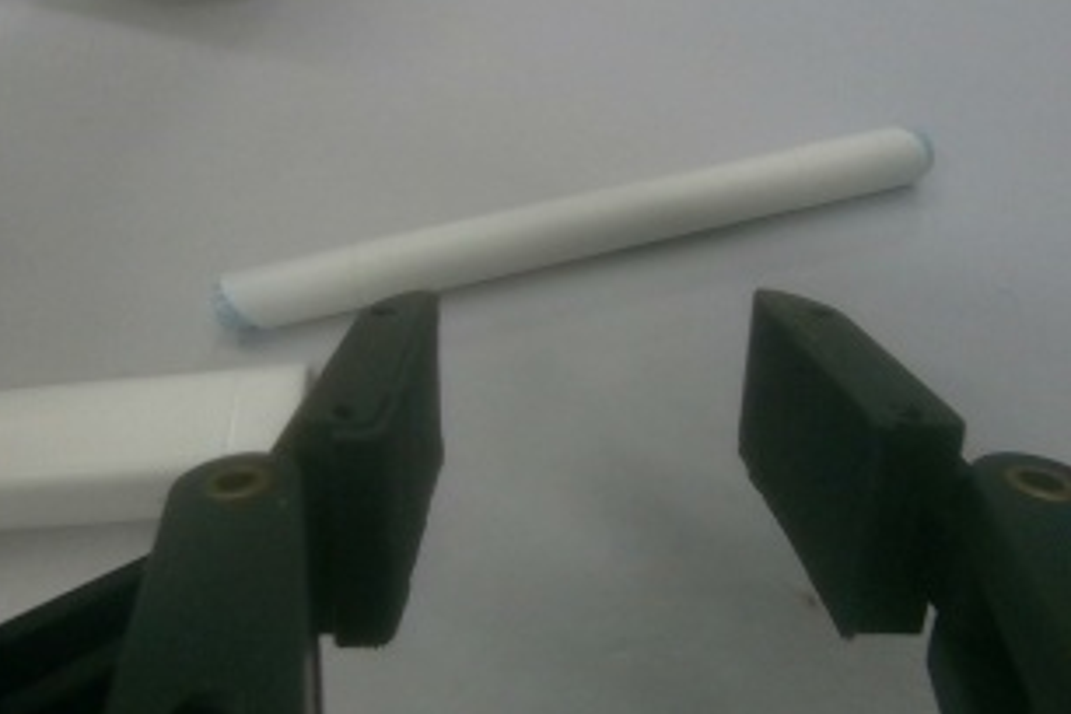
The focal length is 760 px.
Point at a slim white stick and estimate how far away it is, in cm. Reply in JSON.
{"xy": [505, 243], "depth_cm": 15.0}
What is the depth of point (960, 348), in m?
0.138
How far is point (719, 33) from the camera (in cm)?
19.6
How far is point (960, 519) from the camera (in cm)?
6.6
